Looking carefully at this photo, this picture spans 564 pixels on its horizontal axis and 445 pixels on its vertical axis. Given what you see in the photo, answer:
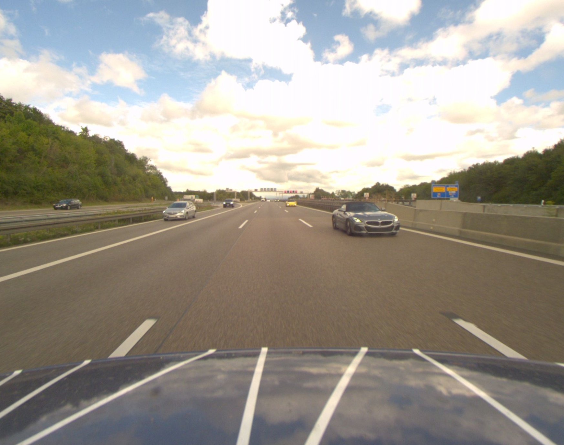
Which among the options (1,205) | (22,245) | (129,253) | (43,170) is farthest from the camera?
(43,170)

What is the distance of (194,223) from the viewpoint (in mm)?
19543

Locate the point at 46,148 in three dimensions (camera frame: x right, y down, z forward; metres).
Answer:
(-47.53, -14.79, 55.42)

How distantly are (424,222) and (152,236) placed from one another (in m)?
12.4

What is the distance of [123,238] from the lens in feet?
42.3

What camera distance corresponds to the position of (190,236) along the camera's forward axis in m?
13.2

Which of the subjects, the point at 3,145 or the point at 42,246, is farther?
the point at 3,145

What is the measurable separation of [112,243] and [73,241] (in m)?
2.23

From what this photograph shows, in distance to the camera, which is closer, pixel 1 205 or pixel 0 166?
pixel 1 205

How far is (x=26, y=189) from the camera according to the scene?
41596 mm

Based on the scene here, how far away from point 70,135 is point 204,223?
232ft

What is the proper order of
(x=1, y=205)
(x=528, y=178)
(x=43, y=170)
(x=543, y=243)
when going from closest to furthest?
(x=543, y=243)
(x=1, y=205)
(x=43, y=170)
(x=528, y=178)

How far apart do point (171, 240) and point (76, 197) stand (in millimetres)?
57334

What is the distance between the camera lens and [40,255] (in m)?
9.05

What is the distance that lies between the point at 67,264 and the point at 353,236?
989cm

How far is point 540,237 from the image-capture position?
26.0 feet

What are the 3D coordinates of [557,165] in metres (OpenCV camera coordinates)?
(59.96, -12.68, 67.57)

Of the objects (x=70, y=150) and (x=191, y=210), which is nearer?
(x=191, y=210)

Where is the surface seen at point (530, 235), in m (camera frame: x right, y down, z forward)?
(6.54, 0.29, 8.30)

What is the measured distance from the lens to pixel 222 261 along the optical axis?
793cm

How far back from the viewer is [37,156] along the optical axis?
55.0 metres

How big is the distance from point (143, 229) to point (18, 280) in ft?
34.8

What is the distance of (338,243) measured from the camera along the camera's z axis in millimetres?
10580
